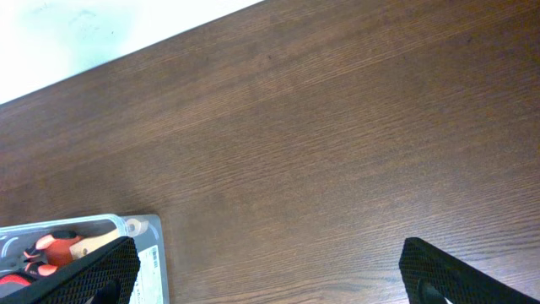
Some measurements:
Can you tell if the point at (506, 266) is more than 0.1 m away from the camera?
yep

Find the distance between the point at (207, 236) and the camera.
approx. 0.383 m

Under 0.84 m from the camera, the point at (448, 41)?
yep

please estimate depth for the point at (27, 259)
approx. 0.407 m

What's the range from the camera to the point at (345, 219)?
approx. 0.354 m

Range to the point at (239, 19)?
approx. 0.411 m

